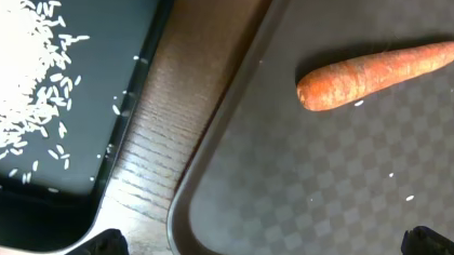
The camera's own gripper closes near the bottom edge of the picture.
(1) how far the black tray @ column 18, row 215 from gripper fingers
[cm] Answer in a sentence.
Solution: Right now, the black tray @ column 18, row 215 is 18.5 cm from the gripper tips.
